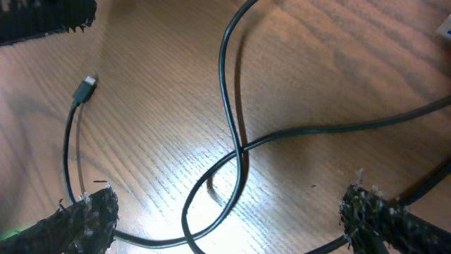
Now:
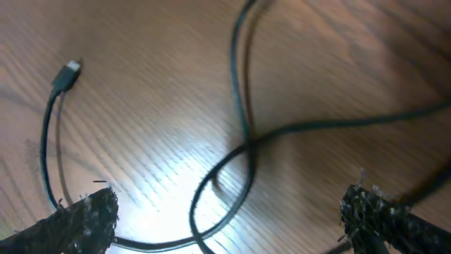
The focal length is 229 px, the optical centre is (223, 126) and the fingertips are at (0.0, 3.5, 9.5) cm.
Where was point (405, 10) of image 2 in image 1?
[389, 18]
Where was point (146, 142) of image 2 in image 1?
[150, 148]
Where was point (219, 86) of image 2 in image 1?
[213, 95]
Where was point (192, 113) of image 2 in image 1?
[190, 121]
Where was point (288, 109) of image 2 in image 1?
[275, 116]
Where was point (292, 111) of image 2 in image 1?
[279, 117]
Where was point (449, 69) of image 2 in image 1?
[434, 74]
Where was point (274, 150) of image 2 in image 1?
[263, 155]
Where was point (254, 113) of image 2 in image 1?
[244, 120]
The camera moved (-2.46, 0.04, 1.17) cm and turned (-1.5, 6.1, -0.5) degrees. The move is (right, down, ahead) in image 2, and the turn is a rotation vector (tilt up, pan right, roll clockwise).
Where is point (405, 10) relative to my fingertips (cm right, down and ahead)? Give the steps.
Same point in image 1: (389, 18)
Lens distortion: small
Without the rotation = (389, 18) rotated by (1.5, -6.1, 0.5) degrees = (357, 19)
Parallax in x = 357 - 405 = -48 px
Pixels from centre = 357 - 223 = 134 px
Depth = (focal length · move right - pixels from centre · move ahead) / parallax = (229 · (-2.46) - 134 · 1.17) / (-48) = (-563.34 - 156.78) / (-48) = -720.12 / (-48) = 15.0 cm
Right of the camera ≈ 12.1 cm
Down from the camera ≈ -7.7 cm
Offset = (right, down, depth) - fingertips = (12.1, -7.7, 15.0) - (0.0, 3.5, 9.5) = (12.1, -11.2, 5.5) cm
Would closing now pinch that exact spot? no
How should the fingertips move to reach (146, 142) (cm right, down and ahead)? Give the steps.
Same point in image 1: (150, 148)
Lens distortion: small
Without the rotation = (150, 148) rotated by (1.5, -6.1, 0.5) degrees = (122, 142)
Parallax in x = 122 - 146 = -24 px
Pixels from centre = 122 - 223 = -101 px
Depth = (focal length · move right - pixels from centre · move ahead) / parallax = (229 · (-2.46) - (-101) · 1.17) / (-24) = (-563.34 - (-118.17)) / (-24) = -445.17 / (-24) = 18.5 cm
Right of the camera = (x - centre x) · depth / focal length = (146 - 223) · 18.5 / 229 = -6.2 cm
Down from the camera = (y - centre y) · depth / focal length = (142 - 126) · 18.5 / 229 = 1.3 cm
Offset = (right, down, depth) - fingertips = (-6.2, 1.3, 18.5) - (0.0, 3.5, 9.5) = (-6.2, -2.2, 9.0) cm
Would closing now pinch that exact spot? no
